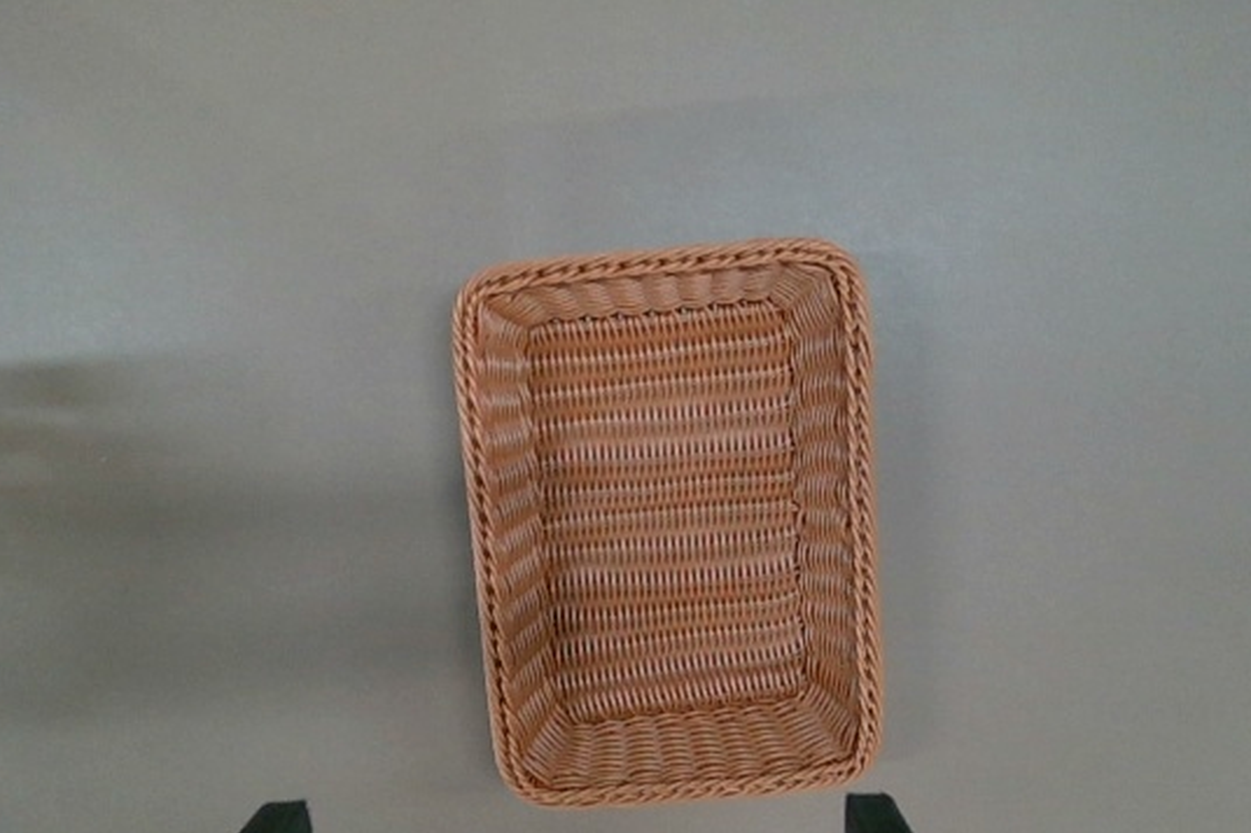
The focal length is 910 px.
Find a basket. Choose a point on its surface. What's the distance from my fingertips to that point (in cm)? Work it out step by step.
Where the fingertips would meet: at (581, 813), depth ≈ 16.4 cm
Basket: at (664, 404), depth ≈ 58.9 cm
Forward = object depth − fingertip depth = 58.9 − 16.4 = 42.5 cm
Right of the fingertips ≈ 2.6 cm
Down from the fingertips ≈ -11.1 cm
Total distance = √(forward² + right² + down²) = √(42.5² + 2.6² + (-11.1)²) = 44.0 cm
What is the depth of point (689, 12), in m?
0.557
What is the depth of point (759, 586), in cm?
60.8
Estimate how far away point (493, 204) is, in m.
0.577
